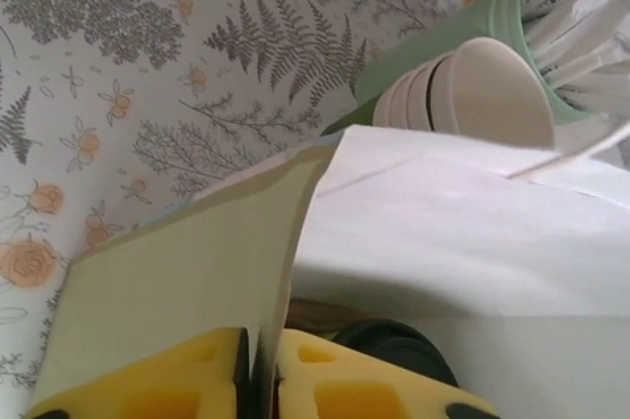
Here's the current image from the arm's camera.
To be level with the black plastic lid, the gripper must still advance 0.12 m.
Lining my fingers up with the black plastic lid takes a sideways move of 0.07 m right.
